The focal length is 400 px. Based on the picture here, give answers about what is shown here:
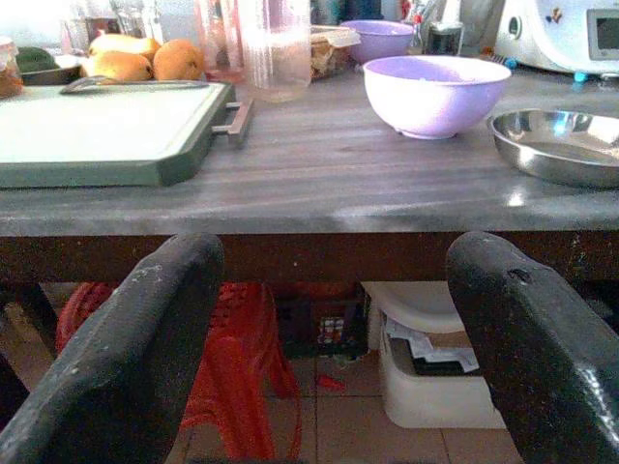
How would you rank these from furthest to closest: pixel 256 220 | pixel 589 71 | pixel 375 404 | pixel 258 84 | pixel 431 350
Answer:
pixel 375 404 → pixel 431 350 → pixel 589 71 → pixel 258 84 → pixel 256 220

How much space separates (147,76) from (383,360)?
693 mm

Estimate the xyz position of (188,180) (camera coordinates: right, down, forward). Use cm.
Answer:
(-10.1, -4.0, 32.2)

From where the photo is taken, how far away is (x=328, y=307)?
971 mm

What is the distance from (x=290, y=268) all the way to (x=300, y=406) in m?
0.731

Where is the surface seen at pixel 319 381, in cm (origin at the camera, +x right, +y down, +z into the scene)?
(2.2, 38.0, 97.5)

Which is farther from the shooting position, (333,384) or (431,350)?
(333,384)

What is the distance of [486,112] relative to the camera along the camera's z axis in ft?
1.206

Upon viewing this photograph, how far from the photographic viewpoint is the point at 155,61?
56.5 cm

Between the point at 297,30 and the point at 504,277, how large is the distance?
0.497 m

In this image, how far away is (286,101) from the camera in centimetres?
52.6

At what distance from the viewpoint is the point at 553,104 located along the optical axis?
50.9 cm

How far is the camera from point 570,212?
0.276 m

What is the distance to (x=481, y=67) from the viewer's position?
40.8 centimetres

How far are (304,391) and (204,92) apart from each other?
0.741 metres

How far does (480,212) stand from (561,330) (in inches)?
9.15

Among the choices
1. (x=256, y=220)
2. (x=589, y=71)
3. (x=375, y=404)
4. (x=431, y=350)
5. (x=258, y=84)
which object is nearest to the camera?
(x=256, y=220)

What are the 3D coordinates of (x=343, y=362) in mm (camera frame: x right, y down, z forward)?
(86, 350, 1019)

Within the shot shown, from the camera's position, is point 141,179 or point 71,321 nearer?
point 141,179

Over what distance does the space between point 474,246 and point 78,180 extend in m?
0.311

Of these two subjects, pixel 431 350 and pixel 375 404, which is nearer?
pixel 431 350

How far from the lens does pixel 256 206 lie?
0.286m

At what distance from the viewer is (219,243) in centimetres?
9.8
